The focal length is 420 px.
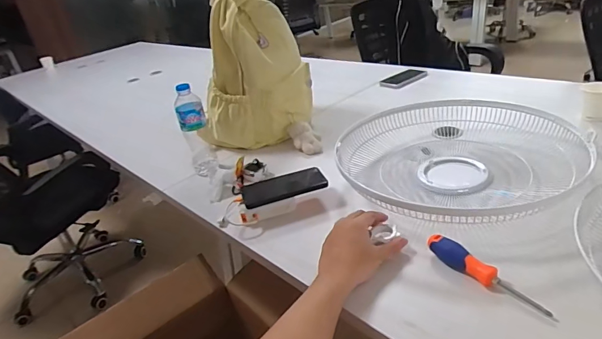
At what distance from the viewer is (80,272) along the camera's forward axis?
1.935 metres

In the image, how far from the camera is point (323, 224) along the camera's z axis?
78.4 centimetres

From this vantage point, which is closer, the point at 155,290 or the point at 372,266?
the point at 372,266

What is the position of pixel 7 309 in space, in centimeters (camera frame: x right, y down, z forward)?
(-131.7, 62.6, 187.6)

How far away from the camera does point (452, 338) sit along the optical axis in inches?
20.49

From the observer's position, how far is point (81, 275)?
1.915 metres

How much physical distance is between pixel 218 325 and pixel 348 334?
0.556m

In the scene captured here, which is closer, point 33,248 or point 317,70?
point 317,70

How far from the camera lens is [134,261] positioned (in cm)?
213.6

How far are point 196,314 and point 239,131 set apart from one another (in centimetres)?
47.3

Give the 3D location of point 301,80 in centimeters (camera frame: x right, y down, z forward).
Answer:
(0.1, -24.1, 113.7)

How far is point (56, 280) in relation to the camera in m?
1.860

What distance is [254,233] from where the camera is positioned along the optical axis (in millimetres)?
788

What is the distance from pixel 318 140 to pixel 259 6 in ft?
1.282

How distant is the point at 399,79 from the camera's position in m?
1.458

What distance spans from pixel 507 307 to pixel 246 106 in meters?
0.750

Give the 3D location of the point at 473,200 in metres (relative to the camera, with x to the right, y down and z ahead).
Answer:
(0.319, 0.058, 0.775)

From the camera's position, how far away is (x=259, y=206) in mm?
809

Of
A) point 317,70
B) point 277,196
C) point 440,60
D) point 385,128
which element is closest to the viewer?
point 277,196

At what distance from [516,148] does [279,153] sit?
0.551 m

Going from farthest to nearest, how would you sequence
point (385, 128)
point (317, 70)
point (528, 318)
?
point (317, 70)
point (385, 128)
point (528, 318)

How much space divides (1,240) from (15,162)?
0.563 meters
